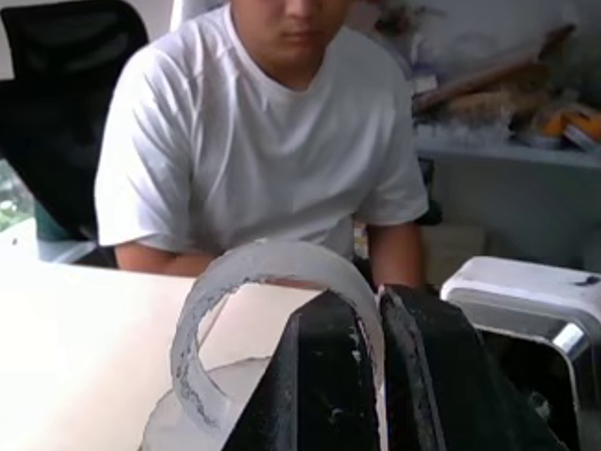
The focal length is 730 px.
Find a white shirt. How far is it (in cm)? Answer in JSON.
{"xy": [223, 158], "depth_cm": 97.8}
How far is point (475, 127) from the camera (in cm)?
154.9
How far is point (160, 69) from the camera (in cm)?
93.7
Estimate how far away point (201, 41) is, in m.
0.957
